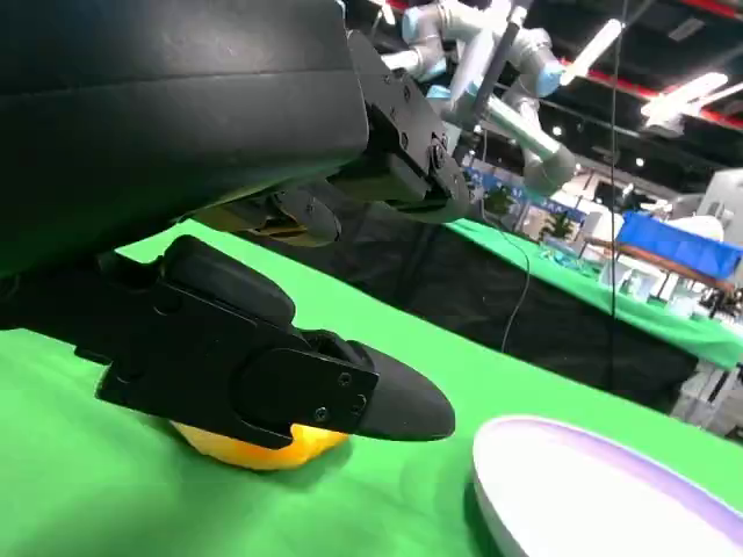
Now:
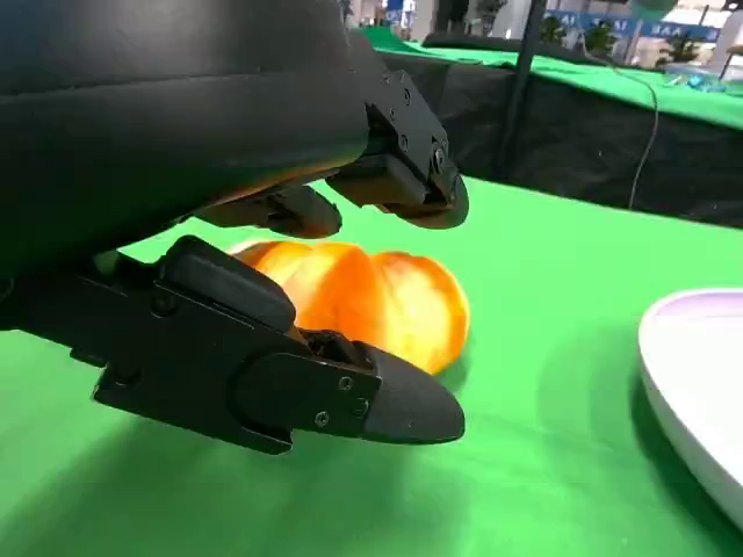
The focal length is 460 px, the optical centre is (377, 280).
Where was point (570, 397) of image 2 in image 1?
[425, 481]
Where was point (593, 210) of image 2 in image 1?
[468, 345]
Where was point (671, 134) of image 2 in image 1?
[537, 294]
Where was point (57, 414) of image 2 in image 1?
[18, 436]
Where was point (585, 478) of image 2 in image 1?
[426, 536]
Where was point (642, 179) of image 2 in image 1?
[513, 326]
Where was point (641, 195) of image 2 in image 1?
[511, 340]
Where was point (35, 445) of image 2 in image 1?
[0, 457]
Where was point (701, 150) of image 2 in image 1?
[558, 311]
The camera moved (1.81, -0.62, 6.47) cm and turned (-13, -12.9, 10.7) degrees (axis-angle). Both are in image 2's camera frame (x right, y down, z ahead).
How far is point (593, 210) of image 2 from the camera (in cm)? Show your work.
In image 1: (468, 345)
Lens distortion: small
Without the rotation = (468, 345) rotated by (13, 12.9, -10.7) degrees = (584, 212)
Parallax in x = 584 - 593 = -9 px, too small to triangulate
Estimated depth ≈ 42.8 cm
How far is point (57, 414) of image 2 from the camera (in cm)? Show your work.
In image 1: (18, 436)
Lens distortion: small
Without the rotation = (18, 436) rotated by (13, 12.9, -10.7) degrees = (195, 358)
Parallax in x = 195 - 57 = 138 px
Pixels from centre = 195 - 377 = -182 px
Depth = (focal length × move right - pixels from centre × move ahead) / parallax = (460 × 1.81 - (-182) × 6.47) / 138 = (832.6 - (-1177.54)) / 138 = 2010.14 / 138 = 14.6 cm
